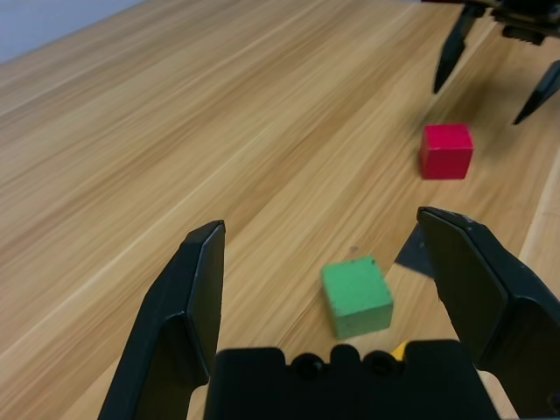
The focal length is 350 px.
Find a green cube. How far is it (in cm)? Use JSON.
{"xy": [357, 297], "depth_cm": 23.1}
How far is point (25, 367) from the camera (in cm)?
25.6
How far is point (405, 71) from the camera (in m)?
0.48
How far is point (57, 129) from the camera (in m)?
0.47
